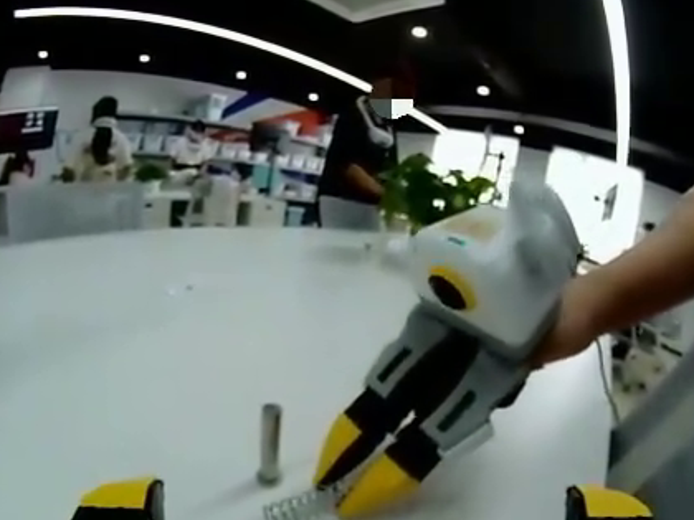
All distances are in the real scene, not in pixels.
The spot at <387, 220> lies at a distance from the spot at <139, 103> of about four hundred fifty-nine centimetres.
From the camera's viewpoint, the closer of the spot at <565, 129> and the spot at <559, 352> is the spot at <559, 352>.
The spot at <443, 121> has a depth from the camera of five hundred twenty-four centimetres.
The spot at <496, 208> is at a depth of sixteen centimetres.
